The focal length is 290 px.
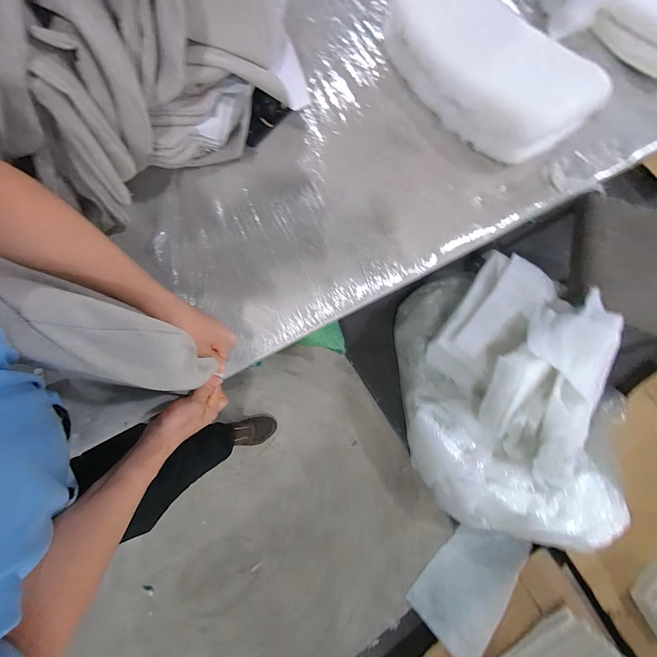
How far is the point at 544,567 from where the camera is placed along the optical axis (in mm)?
1090

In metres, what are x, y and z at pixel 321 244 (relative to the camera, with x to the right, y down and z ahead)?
(-0.014, -0.166, 0.572)

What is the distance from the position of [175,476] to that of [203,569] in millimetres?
703

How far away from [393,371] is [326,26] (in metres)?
1.140

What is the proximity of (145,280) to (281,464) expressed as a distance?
3.332 feet

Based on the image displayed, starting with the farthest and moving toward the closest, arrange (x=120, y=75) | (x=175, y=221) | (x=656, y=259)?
1. (x=656, y=259)
2. (x=175, y=221)
3. (x=120, y=75)

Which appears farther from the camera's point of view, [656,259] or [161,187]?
[656,259]

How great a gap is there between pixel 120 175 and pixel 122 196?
0.030 m

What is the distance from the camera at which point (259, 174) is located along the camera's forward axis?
0.599 m

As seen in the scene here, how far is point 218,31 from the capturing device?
1.235 feet

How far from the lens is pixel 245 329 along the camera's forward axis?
532 millimetres

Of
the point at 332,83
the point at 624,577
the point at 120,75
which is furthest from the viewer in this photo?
the point at 624,577

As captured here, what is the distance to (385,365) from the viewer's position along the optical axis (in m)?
1.300

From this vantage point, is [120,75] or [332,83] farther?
[332,83]

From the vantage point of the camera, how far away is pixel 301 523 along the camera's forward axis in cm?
114.2

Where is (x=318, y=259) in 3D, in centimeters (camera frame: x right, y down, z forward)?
(-2.0, -13.5, 56.3)

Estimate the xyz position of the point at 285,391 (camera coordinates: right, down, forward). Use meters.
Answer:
(-0.188, 0.273, 1.259)

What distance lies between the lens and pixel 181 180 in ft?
1.869

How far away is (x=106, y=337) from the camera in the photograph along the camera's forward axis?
300 millimetres

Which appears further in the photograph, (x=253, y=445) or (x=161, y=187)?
(x=253, y=445)

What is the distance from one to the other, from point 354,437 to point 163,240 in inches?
40.30

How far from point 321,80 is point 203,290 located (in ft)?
1.859

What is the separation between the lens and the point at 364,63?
0.689m
